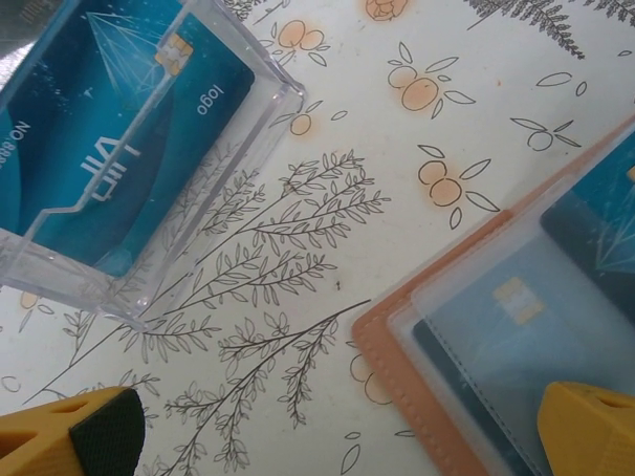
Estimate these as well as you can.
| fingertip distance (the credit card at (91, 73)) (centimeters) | 12 |
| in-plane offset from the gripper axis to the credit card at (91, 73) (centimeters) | 7 to the left and 7 up |
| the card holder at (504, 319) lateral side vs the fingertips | right |
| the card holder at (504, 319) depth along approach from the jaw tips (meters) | 0.02 |
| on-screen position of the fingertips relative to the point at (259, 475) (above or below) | above |
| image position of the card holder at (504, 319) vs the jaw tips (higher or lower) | higher |
